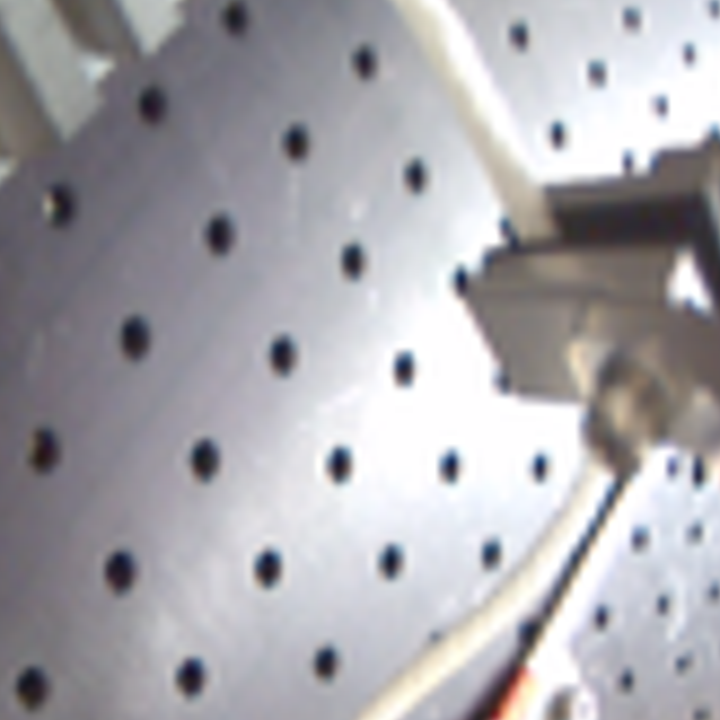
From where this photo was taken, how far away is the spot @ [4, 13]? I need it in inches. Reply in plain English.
The spot @ [4, 13] has a depth from the camera of 5.1 inches.
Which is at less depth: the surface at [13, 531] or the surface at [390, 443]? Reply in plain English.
When the surface at [13, 531] and the surface at [390, 443] are compared by distance to the camera, the closer is the surface at [13, 531].
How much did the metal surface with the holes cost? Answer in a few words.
Can't tell from the photo
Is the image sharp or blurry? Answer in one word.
Blurry
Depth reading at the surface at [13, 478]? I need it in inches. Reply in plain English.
From where the picture was taken, the surface at [13, 478] is about 6.4 inches away.
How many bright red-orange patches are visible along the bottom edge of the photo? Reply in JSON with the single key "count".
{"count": 1}
